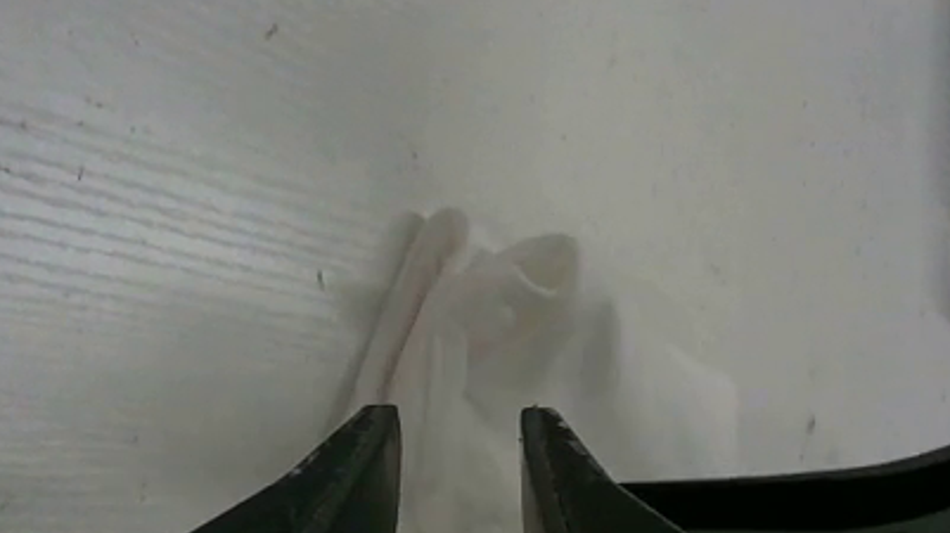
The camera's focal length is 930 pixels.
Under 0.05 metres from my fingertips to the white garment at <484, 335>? No.
